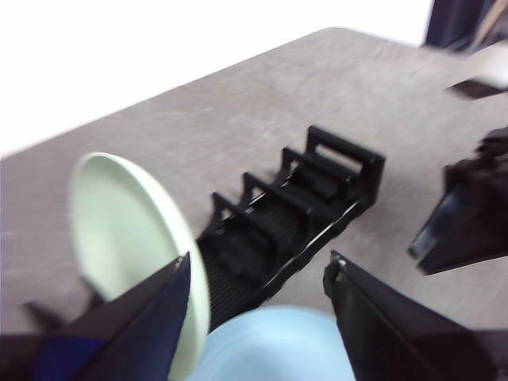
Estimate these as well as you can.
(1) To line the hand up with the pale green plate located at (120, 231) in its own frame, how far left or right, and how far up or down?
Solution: Left 13.6 cm; down 8.8 cm
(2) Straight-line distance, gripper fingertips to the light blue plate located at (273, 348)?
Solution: Approximately 26.6 cm
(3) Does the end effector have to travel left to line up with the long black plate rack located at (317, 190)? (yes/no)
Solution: No
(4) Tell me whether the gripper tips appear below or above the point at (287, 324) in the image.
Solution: Above
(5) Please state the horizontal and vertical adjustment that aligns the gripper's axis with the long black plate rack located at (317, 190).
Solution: Right 7.7 cm; down 9.5 cm
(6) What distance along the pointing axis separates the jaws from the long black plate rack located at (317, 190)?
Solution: Approximately 33.3 cm
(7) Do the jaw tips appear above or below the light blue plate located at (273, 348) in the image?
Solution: Above
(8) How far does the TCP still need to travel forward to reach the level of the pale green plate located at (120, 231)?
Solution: Approximately 20.1 cm
